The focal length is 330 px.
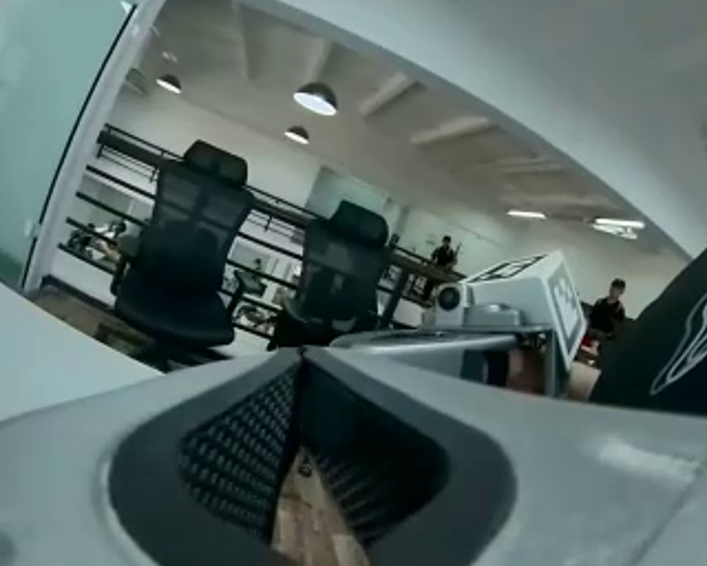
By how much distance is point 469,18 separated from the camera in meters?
1.807

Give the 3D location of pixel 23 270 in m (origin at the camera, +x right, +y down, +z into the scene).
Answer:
(-1.777, 0.060, 1.342)

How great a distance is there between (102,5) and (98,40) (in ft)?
0.666

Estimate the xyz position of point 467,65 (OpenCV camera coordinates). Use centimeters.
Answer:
(81.2, -139.6, 187.0)

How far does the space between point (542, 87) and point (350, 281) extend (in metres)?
2.036

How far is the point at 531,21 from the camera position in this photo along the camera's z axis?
1.935m

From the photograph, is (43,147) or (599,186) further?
(599,186)

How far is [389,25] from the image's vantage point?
167.7 cm

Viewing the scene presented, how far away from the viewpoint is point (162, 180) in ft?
4.558

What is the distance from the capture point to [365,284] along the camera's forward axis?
1866 mm

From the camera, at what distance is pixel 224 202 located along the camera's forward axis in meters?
1.599

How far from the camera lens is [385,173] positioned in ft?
14.379

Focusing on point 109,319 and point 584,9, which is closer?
point 109,319

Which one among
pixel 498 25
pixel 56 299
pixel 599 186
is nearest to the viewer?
pixel 56 299

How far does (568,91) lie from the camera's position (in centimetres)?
215.4

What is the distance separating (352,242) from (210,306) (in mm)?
798

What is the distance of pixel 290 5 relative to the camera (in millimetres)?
1486

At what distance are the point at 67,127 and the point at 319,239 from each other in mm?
1476

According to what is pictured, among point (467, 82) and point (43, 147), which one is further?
point (467, 82)

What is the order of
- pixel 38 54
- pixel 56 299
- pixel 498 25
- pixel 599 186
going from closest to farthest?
1. pixel 38 54
2. pixel 56 299
3. pixel 498 25
4. pixel 599 186

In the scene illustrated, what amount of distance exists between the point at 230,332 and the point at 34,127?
1466 millimetres

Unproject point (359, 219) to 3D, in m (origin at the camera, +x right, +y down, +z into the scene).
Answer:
(0.033, -0.337, 1.790)

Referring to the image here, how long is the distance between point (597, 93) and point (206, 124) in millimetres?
4588
